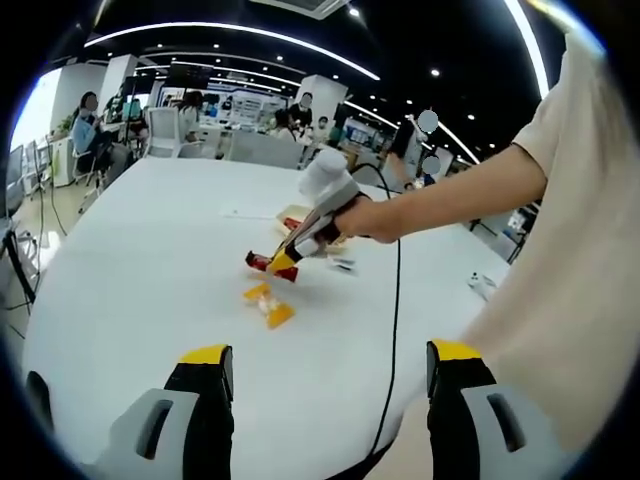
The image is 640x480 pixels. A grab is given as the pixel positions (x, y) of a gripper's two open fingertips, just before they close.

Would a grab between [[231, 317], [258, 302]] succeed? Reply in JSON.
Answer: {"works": false, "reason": "finger_hits_object"}

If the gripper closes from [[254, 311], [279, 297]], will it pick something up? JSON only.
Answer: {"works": true}

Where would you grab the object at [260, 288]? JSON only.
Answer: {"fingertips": [[256, 314], [279, 297]]}

